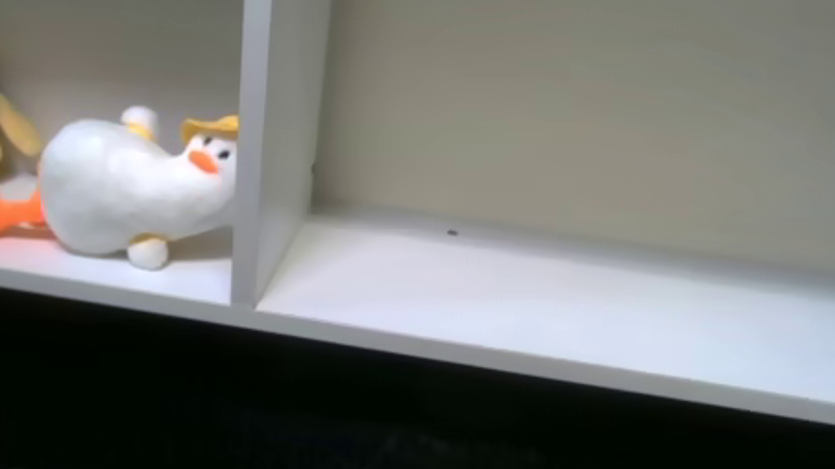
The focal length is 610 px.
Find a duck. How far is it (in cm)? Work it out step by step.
Location: (128, 196)
Endpoints: (87, 253), (100, 121)
Span in the image = √((100 - 87)² + (253 - 121)²) = 133 px
Real span ≈ 7.5 cm
Distance = focal length · real span / span in the image = 610 · 7.5 / 133 = 34.4 cm
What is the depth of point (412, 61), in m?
0.41
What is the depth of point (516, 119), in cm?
42.2
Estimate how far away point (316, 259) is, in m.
0.38
